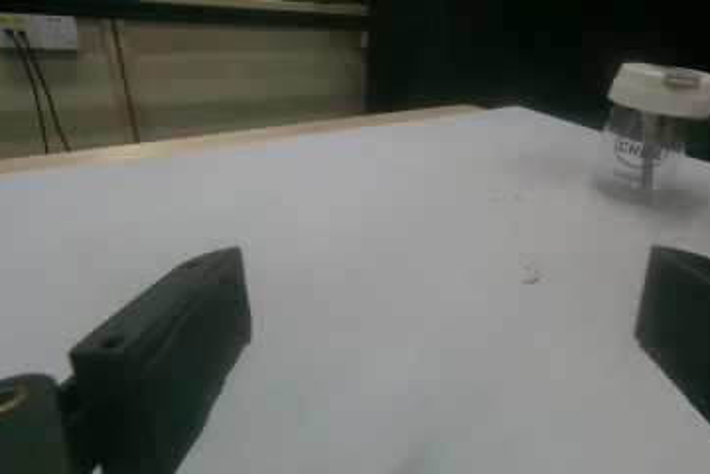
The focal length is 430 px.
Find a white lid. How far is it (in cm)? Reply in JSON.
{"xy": [659, 89], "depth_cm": 35.0}
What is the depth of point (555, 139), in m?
0.550
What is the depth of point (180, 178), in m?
0.341
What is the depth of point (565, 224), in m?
0.348
